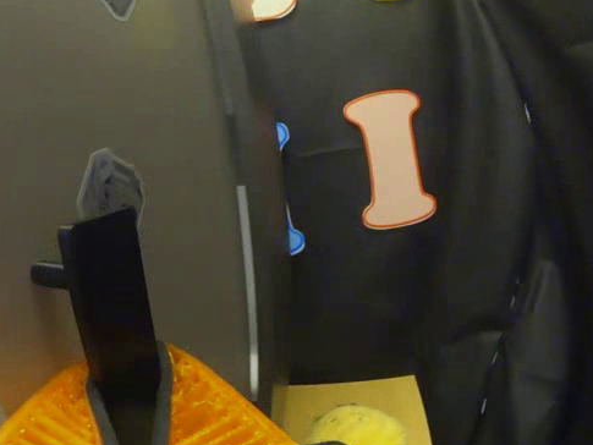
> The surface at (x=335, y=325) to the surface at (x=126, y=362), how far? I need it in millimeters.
Straight line: 822mm.
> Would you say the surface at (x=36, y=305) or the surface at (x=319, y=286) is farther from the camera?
It's the surface at (x=319, y=286).
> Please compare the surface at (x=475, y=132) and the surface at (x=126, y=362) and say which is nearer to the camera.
It's the surface at (x=126, y=362).
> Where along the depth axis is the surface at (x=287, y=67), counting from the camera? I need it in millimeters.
Around 777mm.
